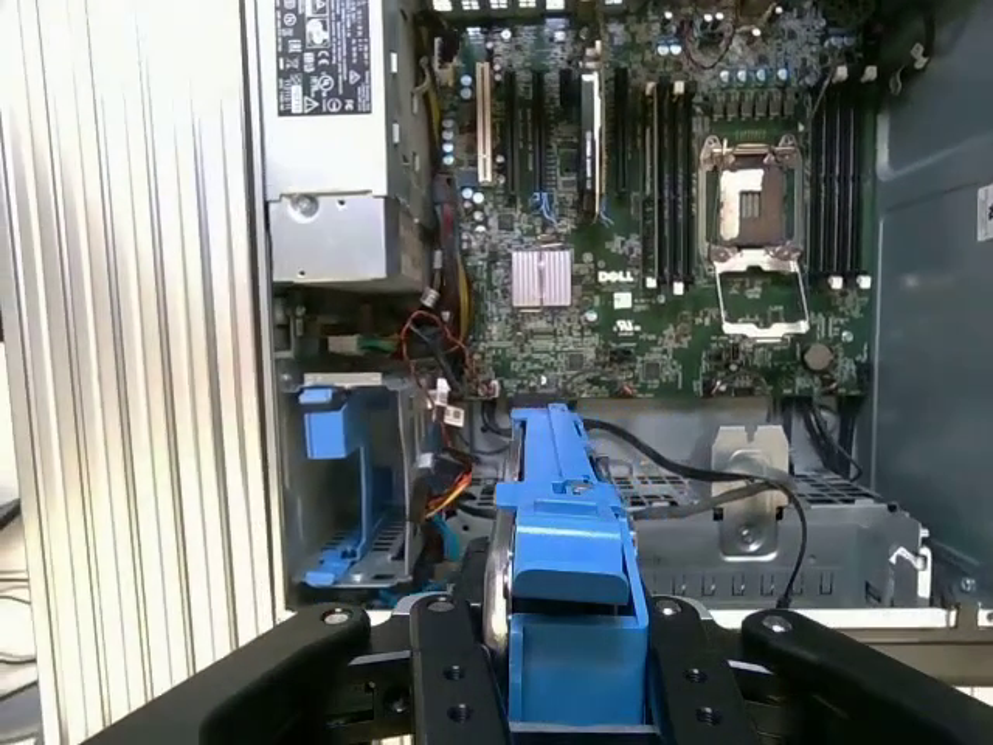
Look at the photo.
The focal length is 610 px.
Prompt: What gripper opening do I need for the square silver chip?
Response: 1.8 inches

Prompt: How far is the motherboard from me, looking through this camera?
Response: 17.8 inches

